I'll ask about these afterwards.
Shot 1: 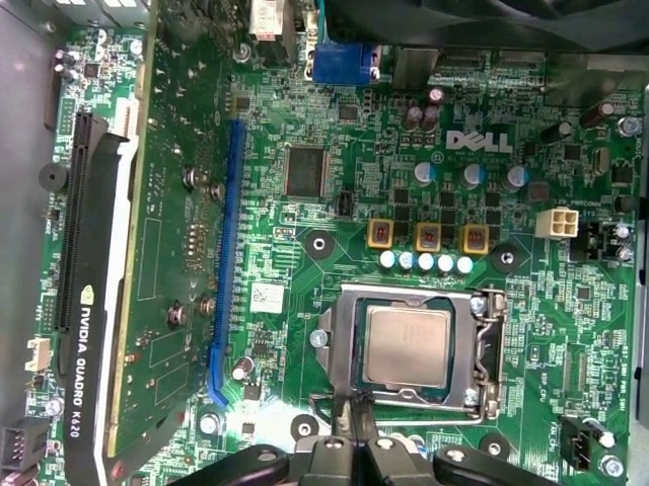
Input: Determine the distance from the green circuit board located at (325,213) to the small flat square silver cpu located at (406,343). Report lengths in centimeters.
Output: Somewhere around 6.1 cm.
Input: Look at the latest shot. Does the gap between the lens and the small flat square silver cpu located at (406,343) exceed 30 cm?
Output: Nope
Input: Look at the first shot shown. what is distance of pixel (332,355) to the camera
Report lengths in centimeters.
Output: Its depth is about 15.9 cm.
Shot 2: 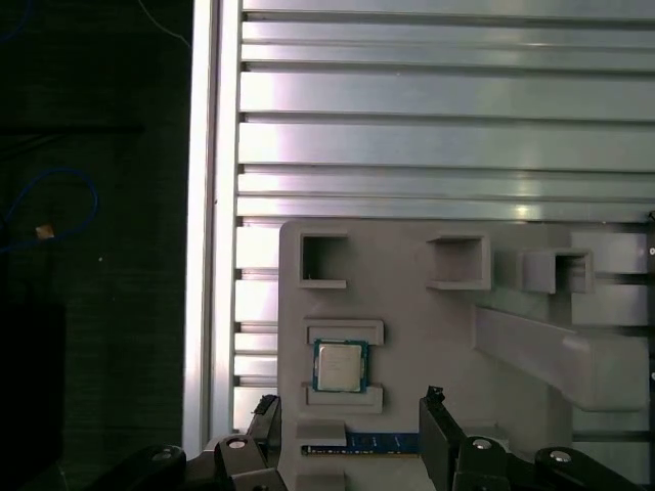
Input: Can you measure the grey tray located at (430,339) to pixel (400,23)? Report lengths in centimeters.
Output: About 24.4 cm apart.
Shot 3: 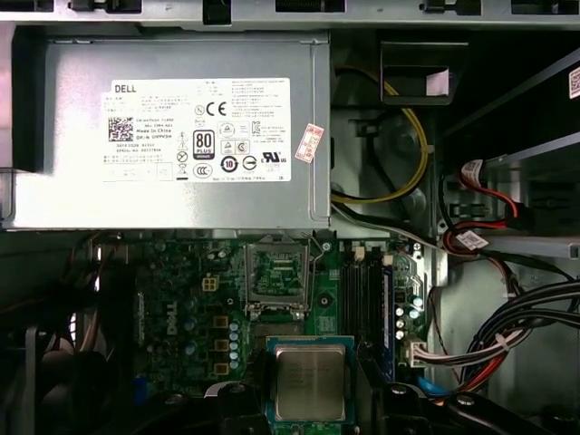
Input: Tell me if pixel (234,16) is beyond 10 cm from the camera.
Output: Yep
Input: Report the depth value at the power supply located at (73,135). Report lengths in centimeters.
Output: Its depth is about 14.5 cm.
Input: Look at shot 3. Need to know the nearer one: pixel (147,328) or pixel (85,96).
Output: Pixel (85,96) sits closer.
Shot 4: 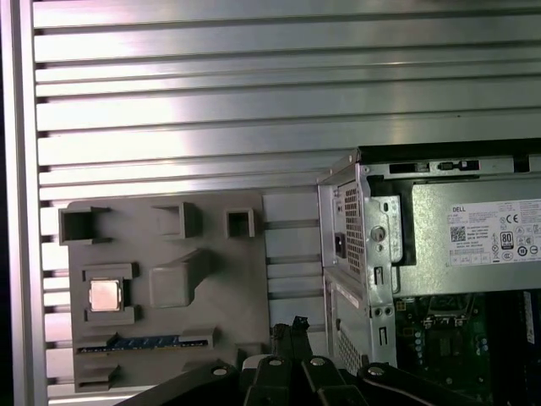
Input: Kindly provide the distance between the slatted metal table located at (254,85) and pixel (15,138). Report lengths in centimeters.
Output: Approximately 28.2 cm.
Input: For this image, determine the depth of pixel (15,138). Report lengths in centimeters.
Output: Around 38.1 cm.
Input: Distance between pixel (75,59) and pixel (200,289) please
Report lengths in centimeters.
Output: The distance is about 30.4 cm.
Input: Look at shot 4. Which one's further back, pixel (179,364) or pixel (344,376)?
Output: pixel (179,364)
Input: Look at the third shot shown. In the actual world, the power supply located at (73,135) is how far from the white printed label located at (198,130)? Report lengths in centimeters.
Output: It comes to 5.1 cm.
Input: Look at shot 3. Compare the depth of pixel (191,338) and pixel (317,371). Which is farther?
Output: That would be pixel (191,338).
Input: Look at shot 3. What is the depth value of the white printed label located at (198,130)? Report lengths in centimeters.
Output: Maybe 14.6 cm.
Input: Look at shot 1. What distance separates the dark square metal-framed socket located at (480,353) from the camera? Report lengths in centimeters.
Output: It's 15.5 cm away.
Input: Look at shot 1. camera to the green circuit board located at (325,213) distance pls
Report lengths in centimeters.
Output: It's 16.4 cm away.
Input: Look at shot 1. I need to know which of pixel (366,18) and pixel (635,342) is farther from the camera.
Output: Pixel (635,342) sits farther back.
